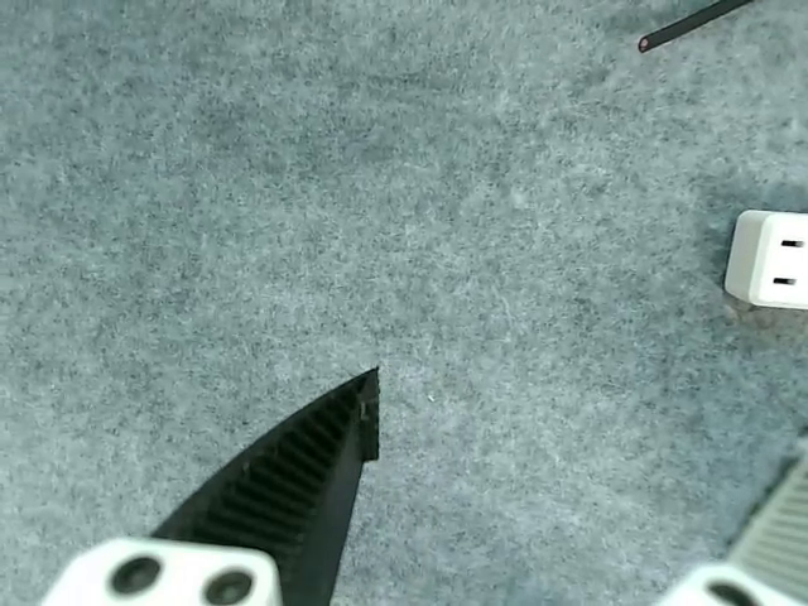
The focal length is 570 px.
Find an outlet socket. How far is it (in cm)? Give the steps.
Pixel: (770, 258)
Endpoints: (764, 306), (771, 211)
Size in the image = √((771 − 764)² + (306 − 211)²) = 95 px
Actual size ≈ 2.9 cm
Distance from the camera = focal length × actual size / size in the image = 570 × 2.9 / 95 = 17.4 cm
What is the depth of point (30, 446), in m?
0.250
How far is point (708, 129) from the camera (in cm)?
19.4
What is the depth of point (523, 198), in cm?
20.4
